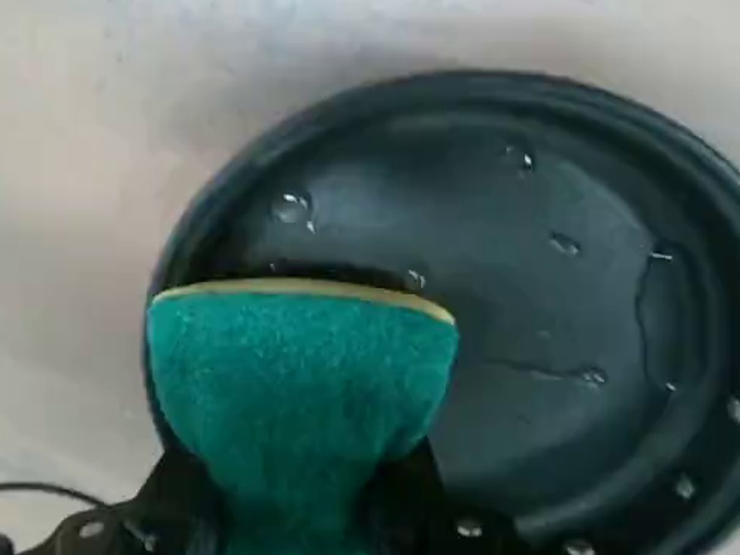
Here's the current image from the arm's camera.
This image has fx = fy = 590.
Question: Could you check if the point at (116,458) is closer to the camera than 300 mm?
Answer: Yes

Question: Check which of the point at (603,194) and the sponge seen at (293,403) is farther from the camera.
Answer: The point at (603,194)

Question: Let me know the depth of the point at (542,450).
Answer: Approx. 183 mm

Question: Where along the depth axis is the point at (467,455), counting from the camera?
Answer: Approx. 187 mm

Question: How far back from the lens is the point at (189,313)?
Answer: Approx. 119 mm

